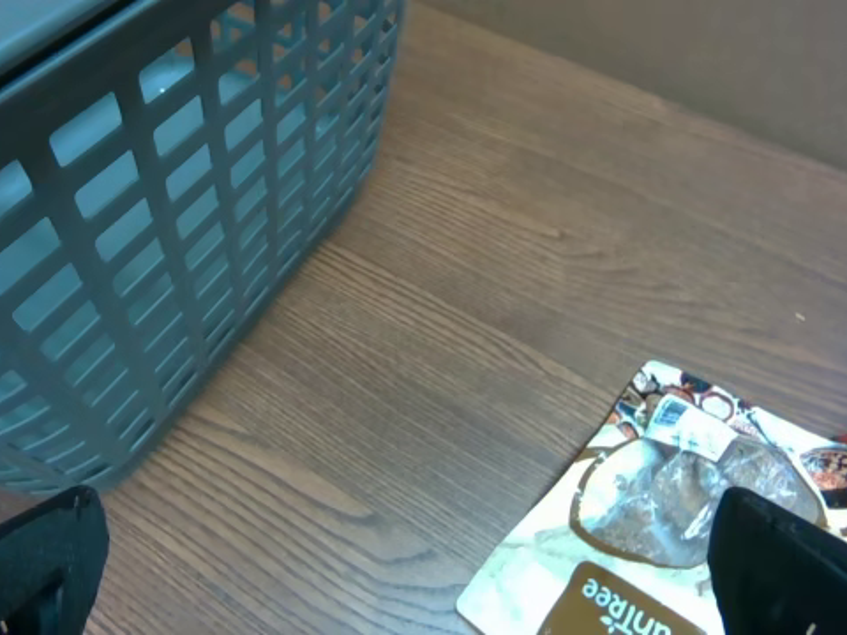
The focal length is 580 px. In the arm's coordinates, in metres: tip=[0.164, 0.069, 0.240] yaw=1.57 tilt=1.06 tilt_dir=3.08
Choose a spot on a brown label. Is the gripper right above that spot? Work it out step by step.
Brown label: at (602, 605)
Going straight down, the gripper lands: below the image
Offset right in the image ~ 0.132 m
Offset up in the image ~ 0.019 m
Image right, in the arm's axes = (cos(yaw), sin(yaw)) = (cos(1.57), sin(1.57)) = (0.001, 1.000)
Image up, in the arm's axes = (-sin(yaw), cos(yaw)) = (-1.000, 0.001)
Move = offset right * image right + offset up * image up = 0.132 * (0.001, 1.000) + 0.019 * (-1.000, 0.001) = (-0.019, 0.132) m
New position = tip + move = (0.164, 0.069) + (-0.019, 0.132) = (0.145, 0.201) m
Distance to move = sqrt((-0.019)**2 + 0.132**2) = 0.133 m
Lined up (within 0.02 m)? 0.133 >= 0.02, so no
